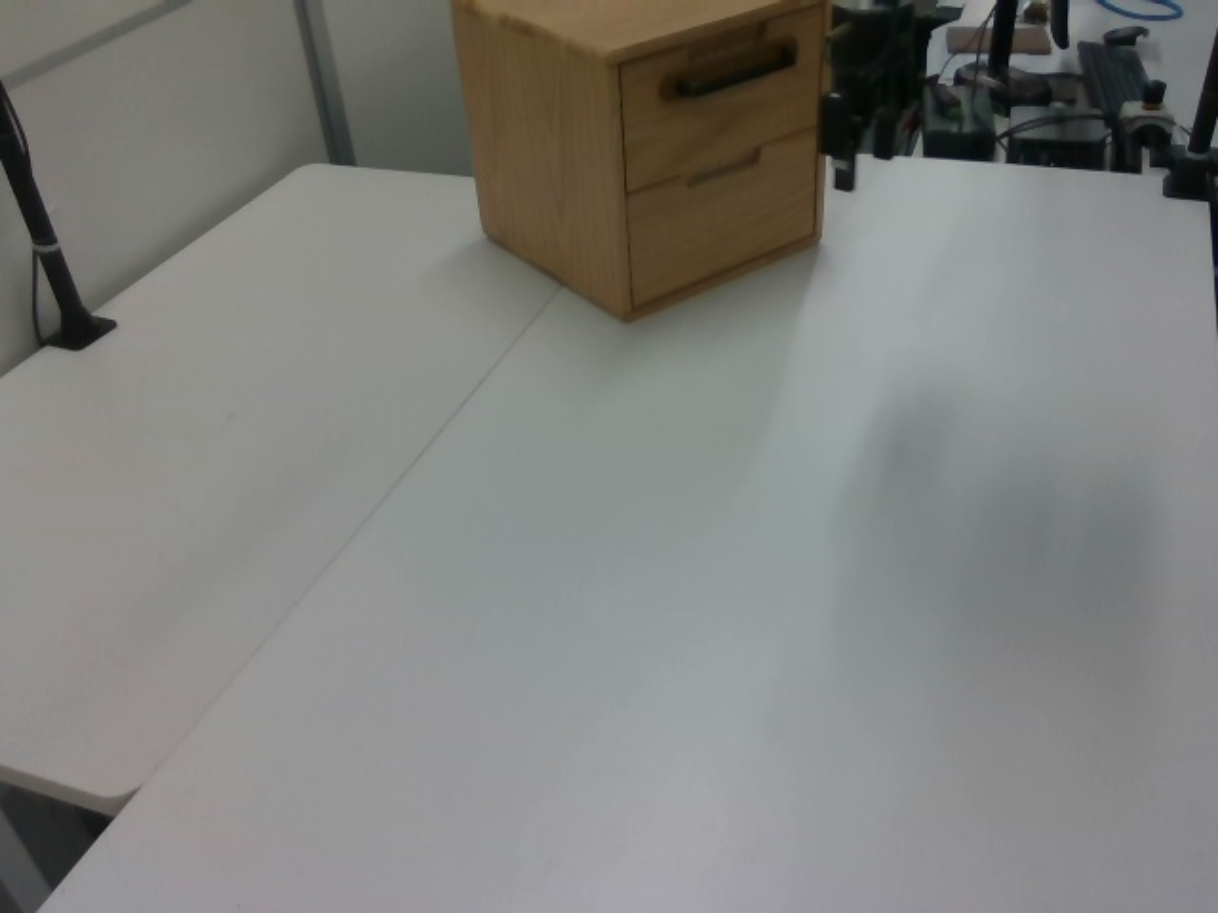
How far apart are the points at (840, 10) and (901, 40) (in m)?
0.06
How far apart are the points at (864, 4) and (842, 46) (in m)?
0.05
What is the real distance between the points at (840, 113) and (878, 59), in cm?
5.8
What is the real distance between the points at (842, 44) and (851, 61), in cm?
1.8
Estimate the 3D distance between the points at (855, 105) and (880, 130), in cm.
9.2
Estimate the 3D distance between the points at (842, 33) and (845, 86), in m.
0.05
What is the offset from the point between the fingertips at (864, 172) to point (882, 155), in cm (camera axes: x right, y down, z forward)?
2.2, -2.3, 2.0
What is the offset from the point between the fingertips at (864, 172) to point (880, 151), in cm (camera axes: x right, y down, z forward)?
2.0, -2.6, 1.9
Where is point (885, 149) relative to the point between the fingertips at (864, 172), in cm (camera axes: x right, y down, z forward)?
2.4, -2.7, 1.4
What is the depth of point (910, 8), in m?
1.06
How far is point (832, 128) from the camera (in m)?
1.09
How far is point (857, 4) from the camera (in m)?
1.03
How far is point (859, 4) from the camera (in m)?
1.03
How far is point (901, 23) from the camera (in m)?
1.05
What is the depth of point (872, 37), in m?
1.05
